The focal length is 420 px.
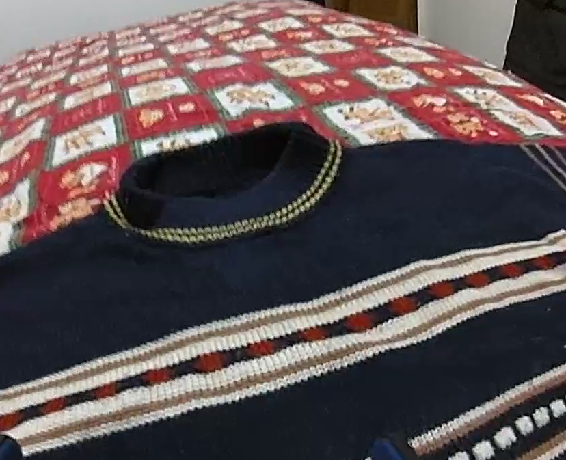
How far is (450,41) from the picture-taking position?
7.870 ft

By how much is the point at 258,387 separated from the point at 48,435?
0.312ft

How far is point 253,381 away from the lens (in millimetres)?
171

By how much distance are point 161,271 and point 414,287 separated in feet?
0.456

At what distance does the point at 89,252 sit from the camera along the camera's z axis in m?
0.240

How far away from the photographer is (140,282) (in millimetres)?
221

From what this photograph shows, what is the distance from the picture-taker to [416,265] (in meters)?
0.226

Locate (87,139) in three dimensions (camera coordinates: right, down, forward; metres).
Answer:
(-0.205, -0.106, 0.416)

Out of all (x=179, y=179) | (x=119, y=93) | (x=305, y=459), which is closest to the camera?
(x=305, y=459)

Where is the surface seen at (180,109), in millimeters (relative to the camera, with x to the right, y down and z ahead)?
(-109, -138, 449)

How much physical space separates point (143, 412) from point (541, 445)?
0.179 m

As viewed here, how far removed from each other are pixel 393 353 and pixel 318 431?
5.2 cm

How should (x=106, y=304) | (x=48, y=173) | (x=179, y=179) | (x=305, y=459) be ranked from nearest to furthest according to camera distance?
1. (x=305, y=459)
2. (x=106, y=304)
3. (x=179, y=179)
4. (x=48, y=173)

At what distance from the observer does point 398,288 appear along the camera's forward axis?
21.4 cm

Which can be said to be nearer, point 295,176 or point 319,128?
point 295,176

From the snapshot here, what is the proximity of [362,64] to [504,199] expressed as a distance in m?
0.359

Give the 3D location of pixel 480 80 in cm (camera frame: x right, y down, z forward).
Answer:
(28.7, -22.2, 52.6)

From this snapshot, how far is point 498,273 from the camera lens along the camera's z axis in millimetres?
221

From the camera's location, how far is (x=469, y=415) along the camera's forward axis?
15.5 cm

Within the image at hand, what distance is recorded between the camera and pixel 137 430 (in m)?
0.149

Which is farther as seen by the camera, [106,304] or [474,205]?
[474,205]

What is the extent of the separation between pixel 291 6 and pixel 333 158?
856mm

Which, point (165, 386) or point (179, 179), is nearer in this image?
point (165, 386)
